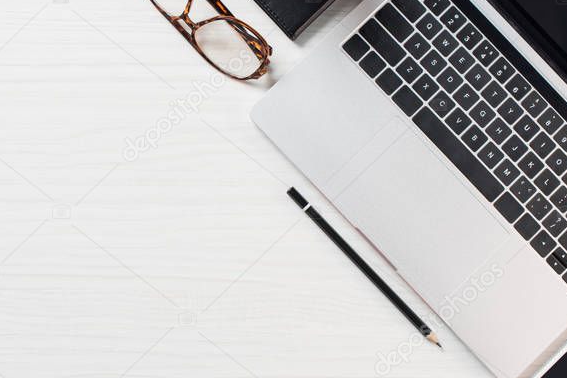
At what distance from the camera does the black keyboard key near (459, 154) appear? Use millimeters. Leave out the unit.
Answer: 829
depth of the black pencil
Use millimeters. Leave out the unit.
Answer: 862
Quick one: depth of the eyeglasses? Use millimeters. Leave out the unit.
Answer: 875
